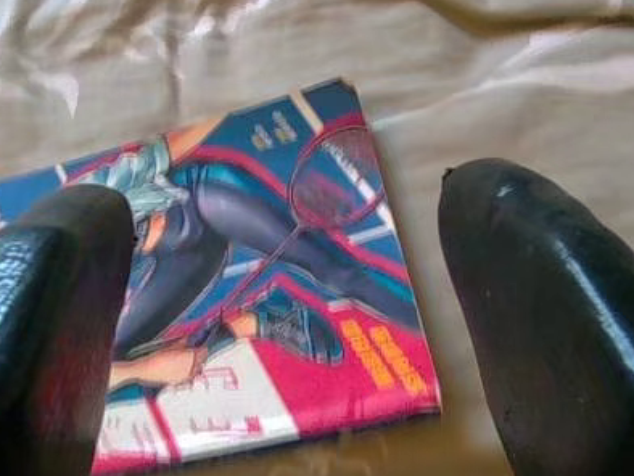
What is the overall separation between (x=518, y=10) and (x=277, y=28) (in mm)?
118

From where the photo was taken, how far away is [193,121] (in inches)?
12.21

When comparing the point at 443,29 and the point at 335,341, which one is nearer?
the point at 335,341

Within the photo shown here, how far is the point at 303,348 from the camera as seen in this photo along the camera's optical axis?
0.24 metres

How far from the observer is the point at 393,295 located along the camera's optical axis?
24.5 cm

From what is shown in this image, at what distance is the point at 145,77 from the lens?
328mm

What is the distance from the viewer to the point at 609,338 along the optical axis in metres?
0.06

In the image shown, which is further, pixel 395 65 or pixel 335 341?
pixel 395 65

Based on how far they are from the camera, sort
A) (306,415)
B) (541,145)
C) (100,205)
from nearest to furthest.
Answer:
(100,205) < (306,415) < (541,145)

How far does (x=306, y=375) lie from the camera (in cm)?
23.7

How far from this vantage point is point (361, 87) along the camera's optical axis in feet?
1.00

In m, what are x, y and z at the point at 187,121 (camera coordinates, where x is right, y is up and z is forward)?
(-0.064, 0.057, 0.311)

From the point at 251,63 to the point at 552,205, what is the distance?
0.27 meters

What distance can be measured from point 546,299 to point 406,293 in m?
0.17

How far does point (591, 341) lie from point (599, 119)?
237 mm

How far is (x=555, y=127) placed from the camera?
0.28 metres

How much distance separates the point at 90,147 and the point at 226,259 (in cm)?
10.5

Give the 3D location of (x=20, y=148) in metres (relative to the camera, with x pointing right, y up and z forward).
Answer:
(-0.151, 0.045, 0.317)

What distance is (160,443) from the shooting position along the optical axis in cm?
23.3

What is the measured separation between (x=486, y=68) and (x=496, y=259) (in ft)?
0.78

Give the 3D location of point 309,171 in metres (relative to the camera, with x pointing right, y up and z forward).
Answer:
(-0.004, 0.028, 0.275)

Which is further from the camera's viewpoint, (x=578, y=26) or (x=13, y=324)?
(x=578, y=26)

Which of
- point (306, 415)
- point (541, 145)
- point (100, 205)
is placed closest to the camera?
point (100, 205)
